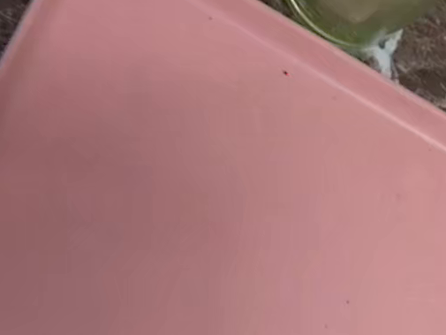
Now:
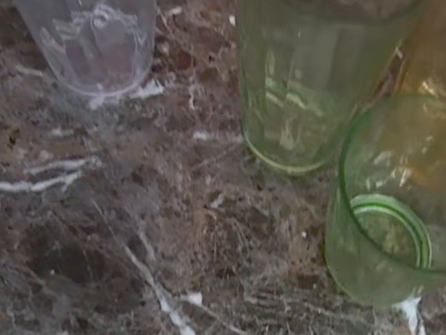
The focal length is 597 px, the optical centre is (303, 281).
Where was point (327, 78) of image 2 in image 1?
out of view
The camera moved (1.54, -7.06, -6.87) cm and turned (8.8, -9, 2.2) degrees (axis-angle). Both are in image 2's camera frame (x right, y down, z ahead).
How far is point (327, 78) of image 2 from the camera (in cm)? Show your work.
In image 1: out of view, so can't triangulate
Depth: about 26.0 cm
